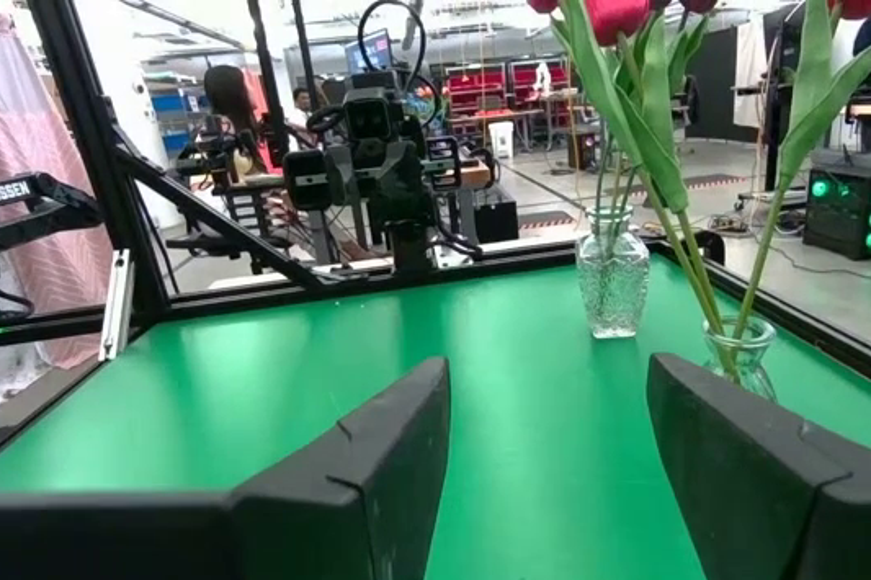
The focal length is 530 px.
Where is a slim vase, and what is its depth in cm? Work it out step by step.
Position in the image: (610, 250)
Edge pixels: (579, 272), (647, 272)
Apparent size = 647 - 579 = 68 px
Actual size ≈ 6.9 cm
Distance from the camera = focal length × actual size / apparent size = 530 × 6.9 / 68 = 53.8 cm
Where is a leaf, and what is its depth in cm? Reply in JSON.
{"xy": [806, 133], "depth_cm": 29.0}
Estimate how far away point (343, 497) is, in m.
0.059
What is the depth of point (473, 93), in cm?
497.2
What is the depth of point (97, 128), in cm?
67.7
